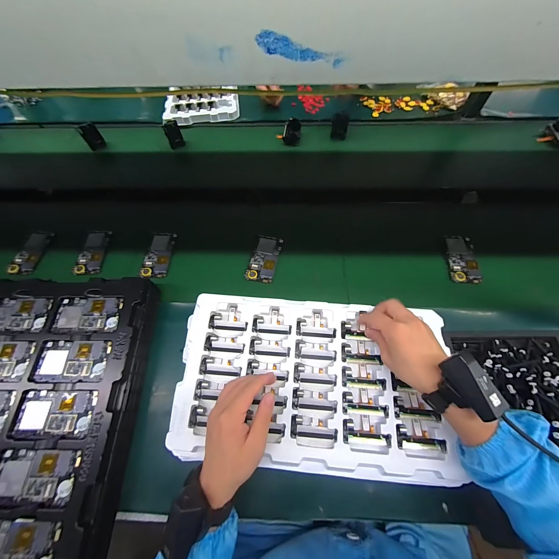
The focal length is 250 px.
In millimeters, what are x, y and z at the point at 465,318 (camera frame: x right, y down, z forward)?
(369, 78, 506)

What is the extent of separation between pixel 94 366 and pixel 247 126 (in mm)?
798

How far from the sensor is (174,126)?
2.468ft

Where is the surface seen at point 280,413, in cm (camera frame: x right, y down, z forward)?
(0.2, 20.2, 38.5)

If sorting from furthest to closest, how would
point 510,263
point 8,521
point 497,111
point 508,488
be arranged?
point 497,111 > point 510,263 > point 8,521 > point 508,488

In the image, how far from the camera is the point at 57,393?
0.425 metres

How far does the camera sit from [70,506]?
1.168 feet

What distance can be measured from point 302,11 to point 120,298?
0.506m

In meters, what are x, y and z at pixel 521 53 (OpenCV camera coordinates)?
(0.145, -0.136, 0.153)

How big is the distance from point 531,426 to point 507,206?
566mm

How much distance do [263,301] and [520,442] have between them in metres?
0.373

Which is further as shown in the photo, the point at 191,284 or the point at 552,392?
the point at 191,284

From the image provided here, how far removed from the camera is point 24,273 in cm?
60.3

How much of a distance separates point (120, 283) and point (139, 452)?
0.298m

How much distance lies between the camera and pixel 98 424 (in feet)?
1.317

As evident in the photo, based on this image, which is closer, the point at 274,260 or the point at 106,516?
the point at 106,516

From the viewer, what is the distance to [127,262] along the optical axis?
1.977 ft

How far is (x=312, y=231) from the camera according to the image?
688 mm

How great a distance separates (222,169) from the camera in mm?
737

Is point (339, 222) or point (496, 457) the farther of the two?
point (339, 222)

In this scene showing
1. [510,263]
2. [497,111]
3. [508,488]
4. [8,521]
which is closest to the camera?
[508,488]

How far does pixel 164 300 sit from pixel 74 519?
350 mm

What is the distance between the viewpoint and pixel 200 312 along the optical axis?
0.453 metres
